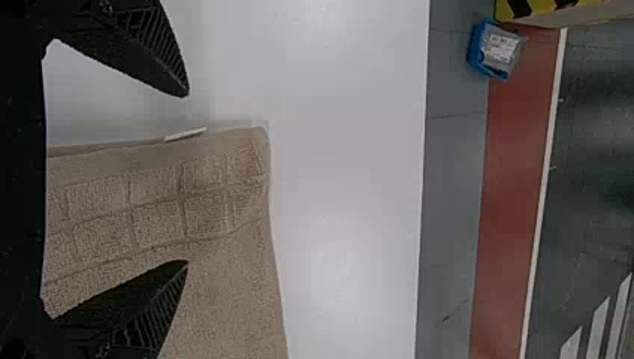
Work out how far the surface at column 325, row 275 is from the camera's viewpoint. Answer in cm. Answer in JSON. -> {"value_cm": 30.5}
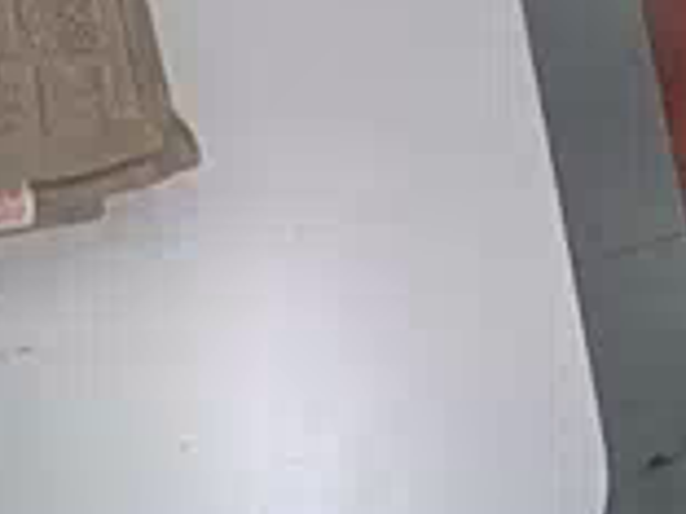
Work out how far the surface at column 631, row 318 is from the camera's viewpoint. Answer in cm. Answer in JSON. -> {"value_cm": 195.1}
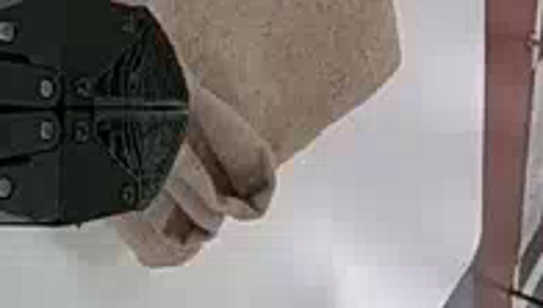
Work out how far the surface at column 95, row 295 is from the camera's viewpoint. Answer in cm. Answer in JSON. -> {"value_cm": 33.4}
